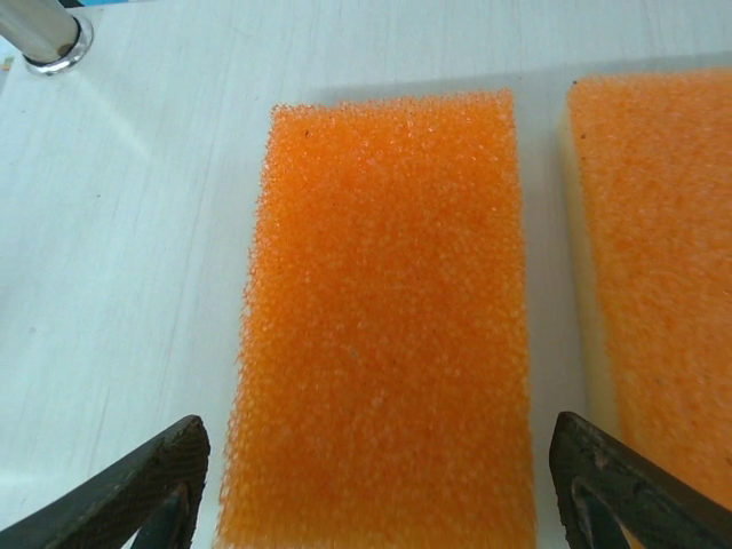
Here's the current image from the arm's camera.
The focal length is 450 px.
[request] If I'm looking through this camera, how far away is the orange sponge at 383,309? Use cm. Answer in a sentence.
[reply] The camera is separated from the orange sponge at 383,309 by 10.4 cm.
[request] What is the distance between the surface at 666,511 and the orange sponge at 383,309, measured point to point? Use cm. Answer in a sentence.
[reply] The distance separating the surface at 666,511 and the orange sponge at 383,309 is roughly 6.3 cm.
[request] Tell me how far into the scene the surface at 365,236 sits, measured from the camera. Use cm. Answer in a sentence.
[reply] Along the camera's viewing axis, the surface at 365,236 is 11.1 cm out.
